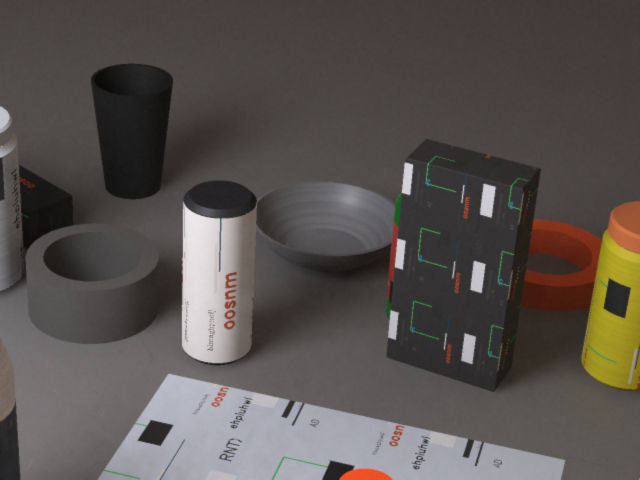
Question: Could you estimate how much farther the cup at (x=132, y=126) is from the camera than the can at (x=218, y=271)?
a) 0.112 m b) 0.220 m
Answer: b)

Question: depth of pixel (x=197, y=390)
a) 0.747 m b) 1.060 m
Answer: b)

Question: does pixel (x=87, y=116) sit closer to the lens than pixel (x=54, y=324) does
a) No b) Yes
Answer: a)

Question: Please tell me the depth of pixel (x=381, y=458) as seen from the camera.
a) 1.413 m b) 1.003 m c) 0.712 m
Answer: b)

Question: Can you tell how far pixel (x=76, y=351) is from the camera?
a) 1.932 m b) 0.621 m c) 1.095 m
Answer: c)

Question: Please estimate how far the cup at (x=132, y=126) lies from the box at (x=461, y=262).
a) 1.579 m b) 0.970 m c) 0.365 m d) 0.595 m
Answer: c)

